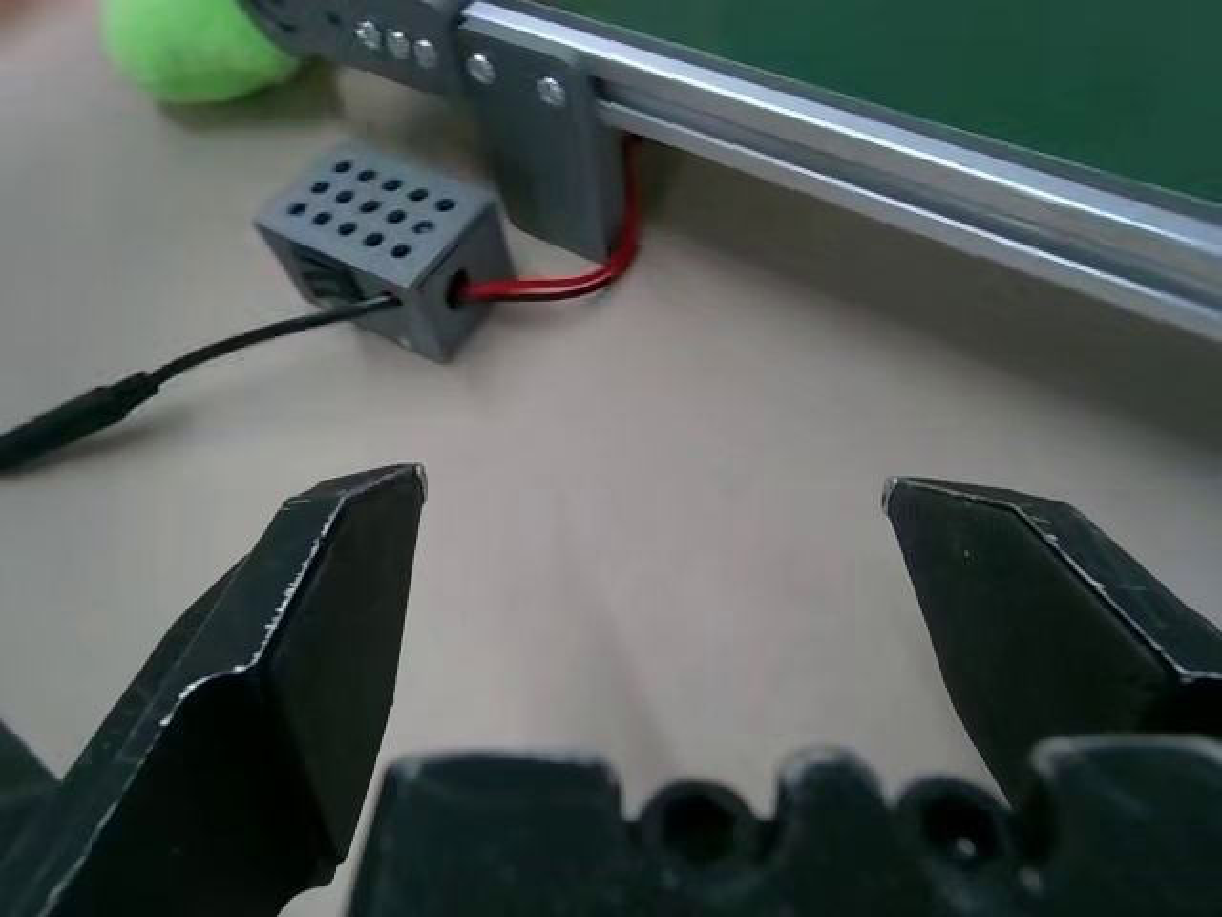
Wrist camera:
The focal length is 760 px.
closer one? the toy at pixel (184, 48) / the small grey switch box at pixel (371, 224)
It's the small grey switch box.
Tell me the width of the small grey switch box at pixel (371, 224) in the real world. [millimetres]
Something like 43 mm.
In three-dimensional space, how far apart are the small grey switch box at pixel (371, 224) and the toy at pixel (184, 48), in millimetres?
About 122 mm.
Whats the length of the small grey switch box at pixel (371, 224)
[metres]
I'd guess 0.061 m.
